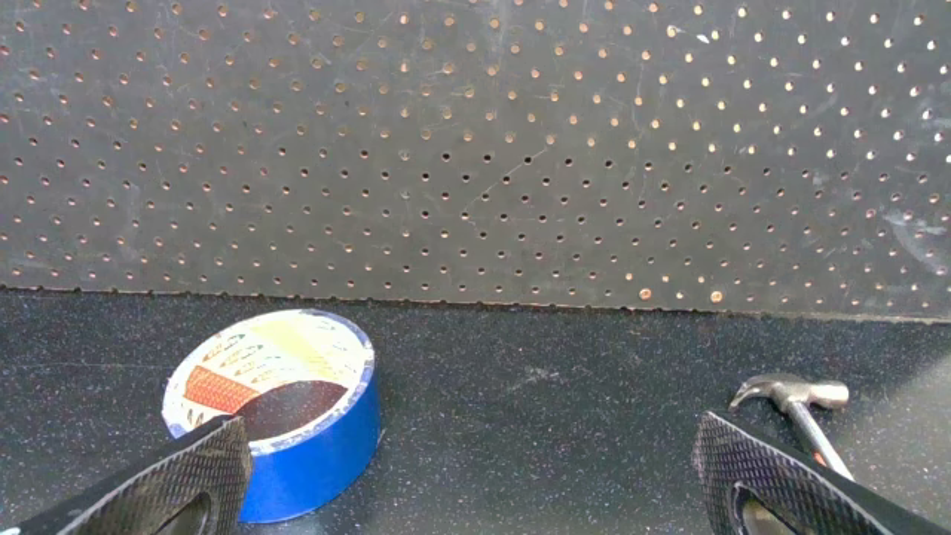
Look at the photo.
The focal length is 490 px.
Looking down the gripper's axis, how far ahead of the tips is the hammer (cm)?
About 13.9 cm.
Figure out the distance from the fingertips to the tape roll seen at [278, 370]. Use cm.
About 20.2 cm.
What's the straight-line gap from fingertip to the pegboard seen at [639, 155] (cm)?
About 25.0 cm.
If I wanted my jaws lined up with the hammer, how far would I slide sideways (cm)?
17.5 cm right.
